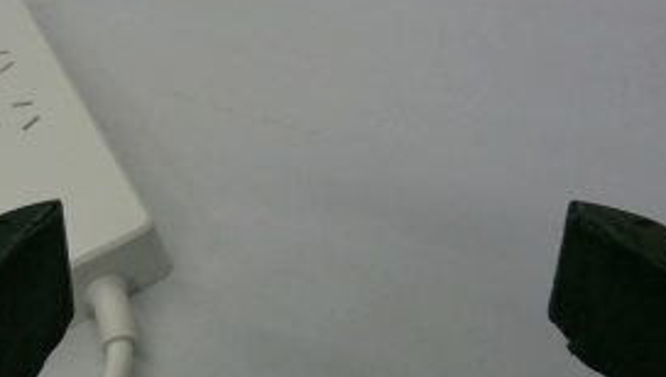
I need to know which is nearer the camera, the surface at (182, 214) or the surface at (579, 292).
I'd say the surface at (579, 292).
the depth at the surface at (657, 329), in millimetres?
Its depth is about 77 millimeters.
How far away does the surface at (197, 361) sit from the point where this was shot, in millimetres?
I'd estimate 145 millimeters.
